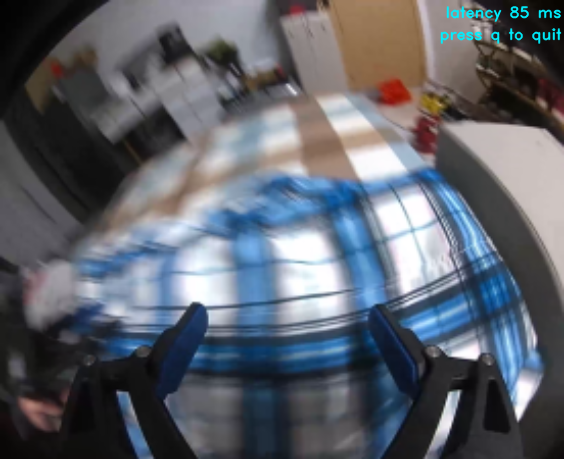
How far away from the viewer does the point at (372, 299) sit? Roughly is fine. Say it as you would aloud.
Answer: Fourteen centimetres.
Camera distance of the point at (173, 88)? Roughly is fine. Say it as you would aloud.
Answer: Ninety-five centimetres.
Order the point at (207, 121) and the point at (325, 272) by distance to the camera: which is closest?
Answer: The point at (325, 272).
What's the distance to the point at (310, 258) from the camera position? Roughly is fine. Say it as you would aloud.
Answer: Eighteen centimetres.
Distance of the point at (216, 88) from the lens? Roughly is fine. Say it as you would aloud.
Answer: One hundred four centimetres.
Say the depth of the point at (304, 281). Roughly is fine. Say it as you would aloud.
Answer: Seventeen centimetres.
